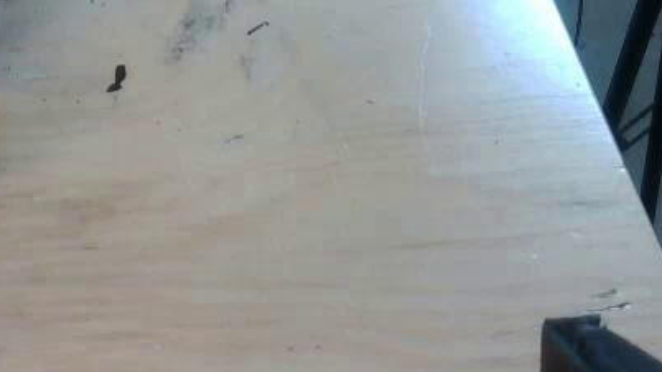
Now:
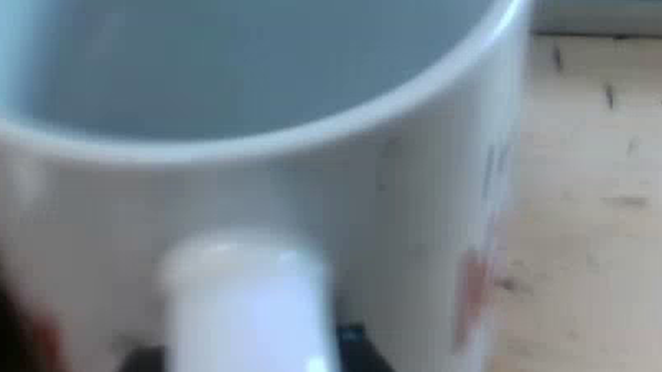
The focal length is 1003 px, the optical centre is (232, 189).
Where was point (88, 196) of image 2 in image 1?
out of view
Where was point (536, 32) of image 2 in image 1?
out of view
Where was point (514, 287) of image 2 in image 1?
out of view
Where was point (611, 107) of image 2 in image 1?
out of view
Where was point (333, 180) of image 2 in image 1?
out of view
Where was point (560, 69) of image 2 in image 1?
out of view
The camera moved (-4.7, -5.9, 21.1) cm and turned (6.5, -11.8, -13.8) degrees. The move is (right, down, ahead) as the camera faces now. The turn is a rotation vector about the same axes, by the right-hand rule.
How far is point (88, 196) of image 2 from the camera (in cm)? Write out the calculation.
Same point in image 1: out of view, so can't triangulate
Depth by eye ≈ 11.3 cm
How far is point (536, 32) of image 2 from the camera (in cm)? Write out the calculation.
Same point in image 1: out of view, so can't triangulate
Depth by eye ≈ 25.3 cm
